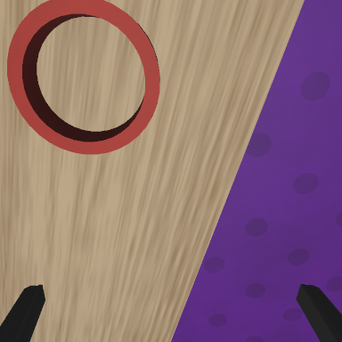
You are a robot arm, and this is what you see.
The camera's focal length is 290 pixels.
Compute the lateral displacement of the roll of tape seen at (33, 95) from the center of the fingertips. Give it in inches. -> 3.3 inches to the left.
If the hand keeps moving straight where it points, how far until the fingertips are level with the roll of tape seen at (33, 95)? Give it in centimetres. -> Around 11.6 centimetres.
